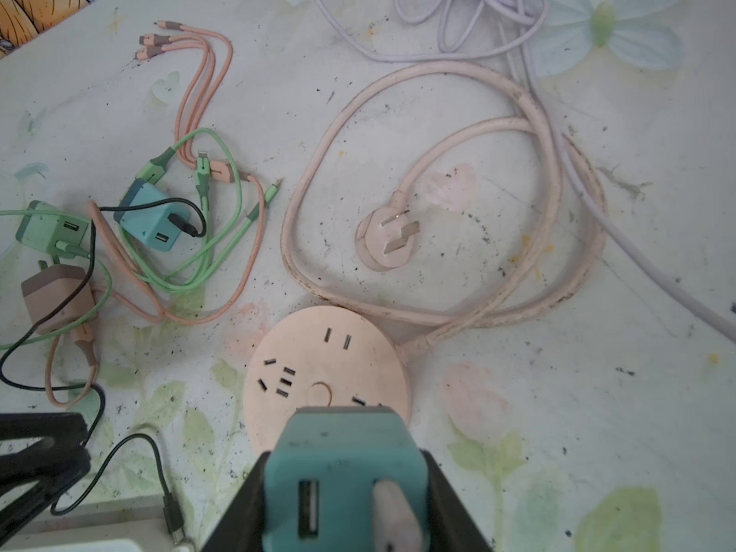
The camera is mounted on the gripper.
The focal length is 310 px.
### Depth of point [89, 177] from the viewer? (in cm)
Approximately 30.0 centimetres.

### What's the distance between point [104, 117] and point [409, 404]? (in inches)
Approximately 15.9 inches.

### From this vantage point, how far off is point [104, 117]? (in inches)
Approximately 12.4 inches.

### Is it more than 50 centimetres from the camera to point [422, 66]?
Nope.

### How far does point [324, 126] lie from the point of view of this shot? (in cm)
Approximately 25.2 centimetres.

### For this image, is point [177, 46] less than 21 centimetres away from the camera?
Nope.

